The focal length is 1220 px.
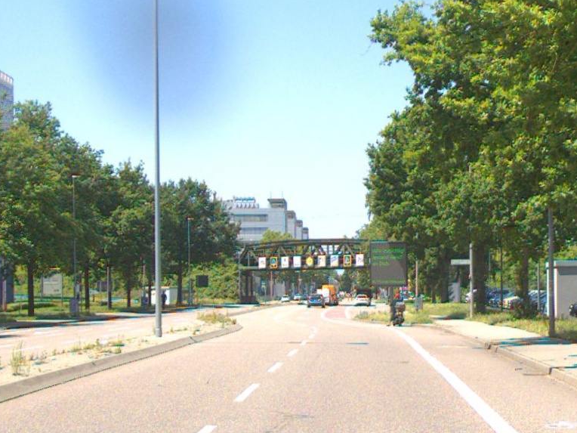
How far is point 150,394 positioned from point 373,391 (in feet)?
11.2

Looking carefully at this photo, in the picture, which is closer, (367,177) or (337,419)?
(337,419)

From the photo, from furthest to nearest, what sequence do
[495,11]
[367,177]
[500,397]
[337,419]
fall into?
[367,177]
[495,11]
[500,397]
[337,419]

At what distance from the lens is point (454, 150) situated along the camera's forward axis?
1343 inches

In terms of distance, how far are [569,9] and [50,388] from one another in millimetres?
10132

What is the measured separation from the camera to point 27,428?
13.5 metres

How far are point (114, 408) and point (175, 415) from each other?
1122 mm

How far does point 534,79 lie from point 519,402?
10.6 meters

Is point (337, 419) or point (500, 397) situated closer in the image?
point (337, 419)

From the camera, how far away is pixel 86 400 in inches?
660

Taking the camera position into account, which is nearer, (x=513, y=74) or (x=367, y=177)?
(x=513, y=74)

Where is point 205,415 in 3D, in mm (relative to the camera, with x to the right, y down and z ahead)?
(-1021, 2337, 15078)

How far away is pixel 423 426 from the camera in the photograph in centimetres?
1406

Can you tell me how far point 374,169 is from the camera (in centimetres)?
7142

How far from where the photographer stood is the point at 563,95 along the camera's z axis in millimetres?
21296

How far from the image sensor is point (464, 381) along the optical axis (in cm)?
2105

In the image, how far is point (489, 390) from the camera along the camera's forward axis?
62.9 feet

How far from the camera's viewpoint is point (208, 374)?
22.0 m

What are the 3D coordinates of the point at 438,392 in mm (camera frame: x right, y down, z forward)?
(2294, 2560, 18431)

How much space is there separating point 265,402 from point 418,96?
17552 mm

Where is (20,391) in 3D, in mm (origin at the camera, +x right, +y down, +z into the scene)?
(-3764, 2341, 17365)

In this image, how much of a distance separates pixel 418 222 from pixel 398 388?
164 feet

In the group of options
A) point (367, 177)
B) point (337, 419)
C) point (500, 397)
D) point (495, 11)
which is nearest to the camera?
point (337, 419)
